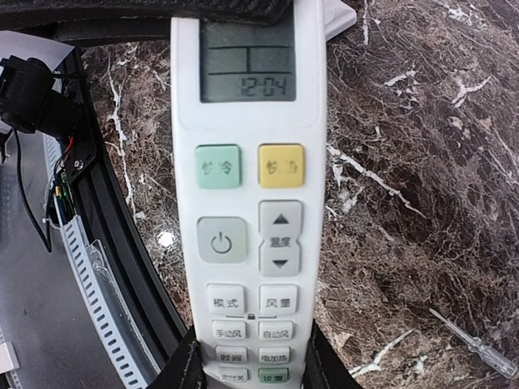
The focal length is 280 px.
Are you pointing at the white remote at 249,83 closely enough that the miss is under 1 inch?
no
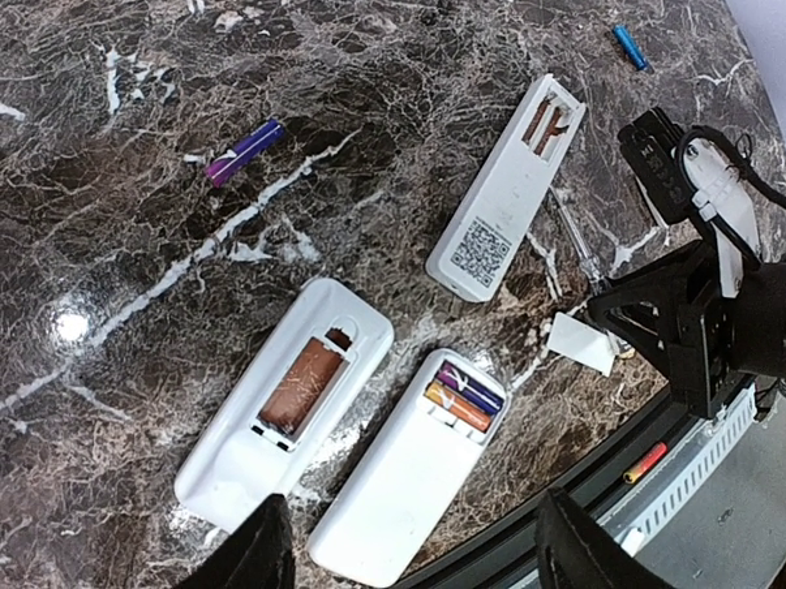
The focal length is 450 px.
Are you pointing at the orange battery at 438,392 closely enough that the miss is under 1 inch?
no
